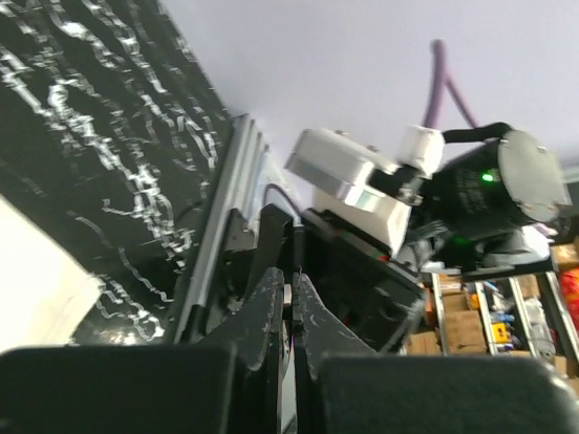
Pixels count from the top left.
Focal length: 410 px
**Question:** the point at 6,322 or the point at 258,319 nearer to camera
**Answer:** The point at 258,319.

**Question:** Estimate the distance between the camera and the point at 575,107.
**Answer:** 65.9 cm.

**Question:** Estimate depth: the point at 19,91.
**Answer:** 32.3 cm.

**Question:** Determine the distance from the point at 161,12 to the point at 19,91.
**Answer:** 27.3 cm.

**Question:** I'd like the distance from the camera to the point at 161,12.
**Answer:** 53.4 cm.

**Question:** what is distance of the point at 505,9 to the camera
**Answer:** 55.6 cm.

